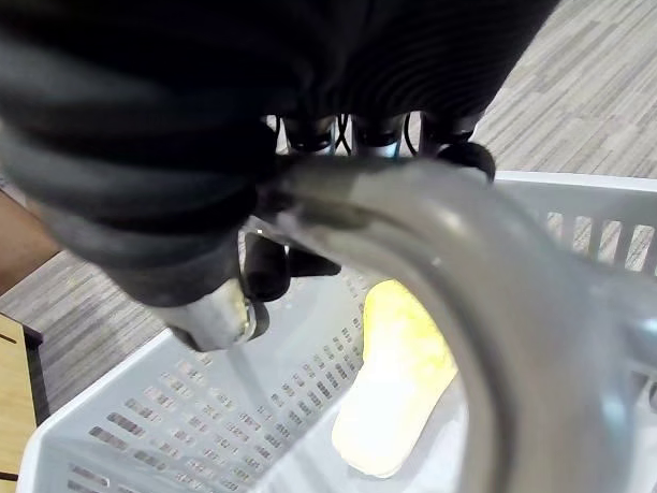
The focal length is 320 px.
[request] What's the range from the camera to the surface at [393, 220]?
[reply] 6.6 cm
[request] Estimate the real-world distance between the surface at [451, 325] and the surface at [164, 422].
[reply] 25.7 cm
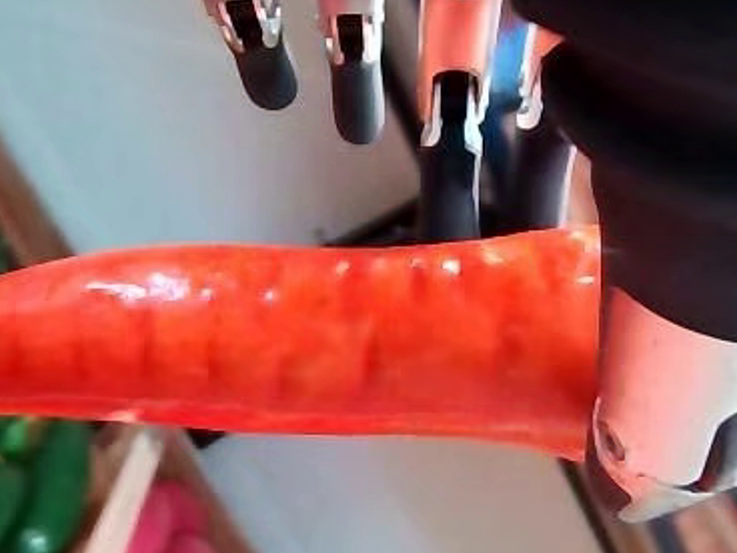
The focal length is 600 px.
[request] What's the range from the camera to the carrot at pixel [261, 347]?
[reply] 12.4 cm
[request] Estimate the real-world distance between the surface at [359, 329] and the carrot at pixel [261, 347].
[reply] 2.0 cm
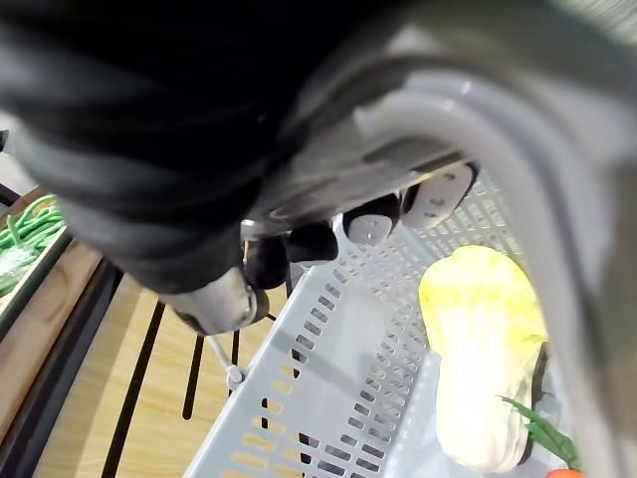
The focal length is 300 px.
[request] What's the range from the camera to the surface at [371, 232]?
[reply] 11.5 cm
[request] Estimate the real-world distance between the surface at [226, 243] and the surface at [371, 232].
[reply] 6.1 cm
